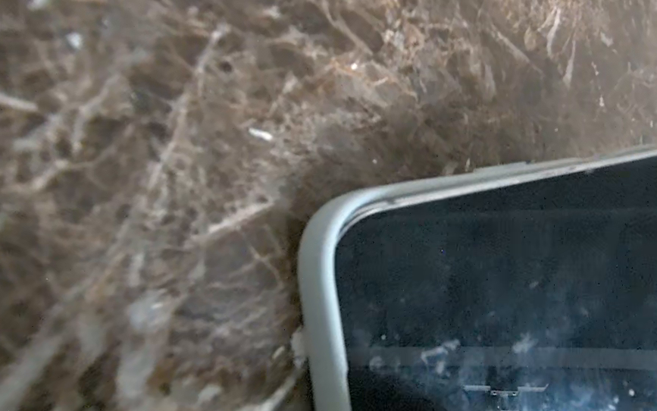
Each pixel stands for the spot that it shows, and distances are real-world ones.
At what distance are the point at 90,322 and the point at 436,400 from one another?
64 millimetres

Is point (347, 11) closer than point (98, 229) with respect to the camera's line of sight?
No

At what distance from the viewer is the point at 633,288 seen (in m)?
0.113

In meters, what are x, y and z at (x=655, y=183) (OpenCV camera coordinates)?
(0.080, -0.005, 0.114)

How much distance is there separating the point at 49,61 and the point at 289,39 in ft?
0.140

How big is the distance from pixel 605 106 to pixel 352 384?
0.183m

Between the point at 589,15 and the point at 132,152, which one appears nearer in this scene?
the point at 132,152

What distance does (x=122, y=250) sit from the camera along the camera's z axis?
0.082m

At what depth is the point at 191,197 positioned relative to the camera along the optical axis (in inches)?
3.52

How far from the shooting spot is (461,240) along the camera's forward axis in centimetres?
10.2

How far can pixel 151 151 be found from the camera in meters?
0.086

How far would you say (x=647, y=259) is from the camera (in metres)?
0.114

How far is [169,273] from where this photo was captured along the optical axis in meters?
0.086

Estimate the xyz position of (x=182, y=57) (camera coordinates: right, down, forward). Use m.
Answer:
(-0.024, -0.023, 0.090)

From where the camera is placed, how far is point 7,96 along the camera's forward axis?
75 mm

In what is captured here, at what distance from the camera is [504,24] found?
161 mm

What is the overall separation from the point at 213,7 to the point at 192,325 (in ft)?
0.169

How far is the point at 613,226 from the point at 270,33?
8.6 centimetres

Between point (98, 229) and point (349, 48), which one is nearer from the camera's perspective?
point (98, 229)

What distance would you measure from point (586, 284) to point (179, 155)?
0.090 meters

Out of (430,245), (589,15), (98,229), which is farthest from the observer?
(589,15)

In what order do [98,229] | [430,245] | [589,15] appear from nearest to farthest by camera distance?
[98,229], [430,245], [589,15]

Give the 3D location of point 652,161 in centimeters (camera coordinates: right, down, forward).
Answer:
(8.0, -1.0, 11.5)
